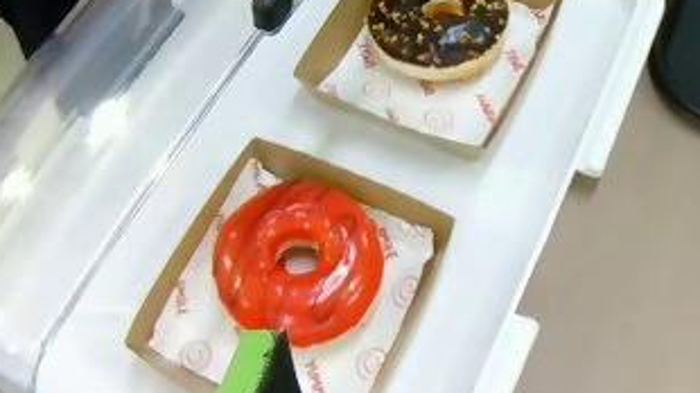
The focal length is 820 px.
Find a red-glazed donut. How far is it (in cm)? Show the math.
Location: (324, 303)
Endpoints: (220, 233), (377, 290)
Span in pixels = √((377 - 220)² + (290 - 233)²) = 167 px
Real span ≈ 9.2 cm
Distance from the camera = focal length · real span / span in pixels = 820 · 9.2 / 167 = 45.2 cm
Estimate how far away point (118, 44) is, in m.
0.348
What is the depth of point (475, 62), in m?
0.521
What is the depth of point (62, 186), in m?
0.315
